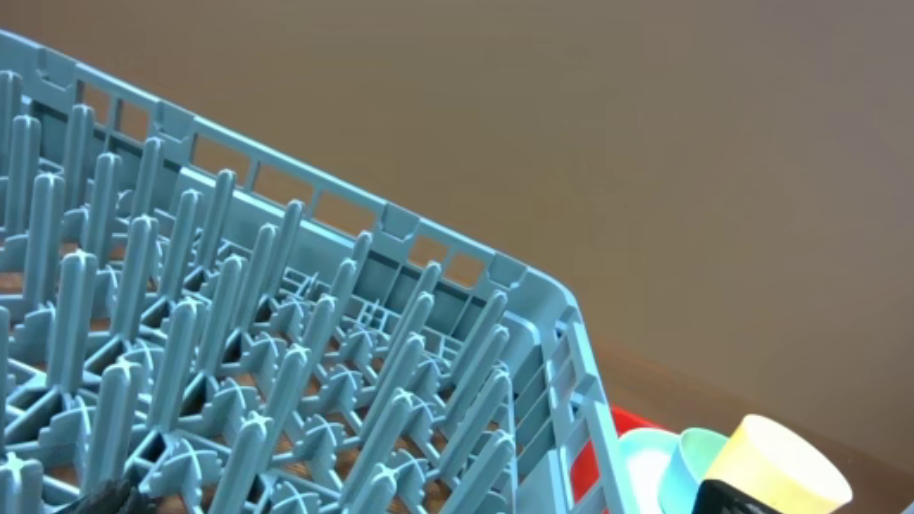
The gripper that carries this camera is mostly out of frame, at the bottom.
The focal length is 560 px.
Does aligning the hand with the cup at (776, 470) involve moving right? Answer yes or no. yes
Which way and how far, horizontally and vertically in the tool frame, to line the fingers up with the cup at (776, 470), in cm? 22.8 centimetres right, 17.7 centimetres down
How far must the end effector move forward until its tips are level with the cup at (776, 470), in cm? approximately 20.6 centimetres
